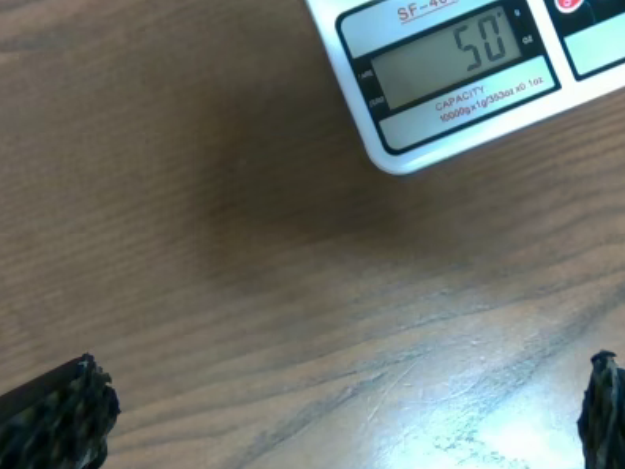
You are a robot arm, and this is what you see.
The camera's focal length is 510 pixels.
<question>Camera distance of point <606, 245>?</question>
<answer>18.5 centimeters</answer>
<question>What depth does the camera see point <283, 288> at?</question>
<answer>20.1 centimeters</answer>
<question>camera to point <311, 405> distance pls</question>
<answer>19.8 centimeters</answer>
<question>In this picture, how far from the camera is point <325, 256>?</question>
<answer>19.9 centimeters</answer>
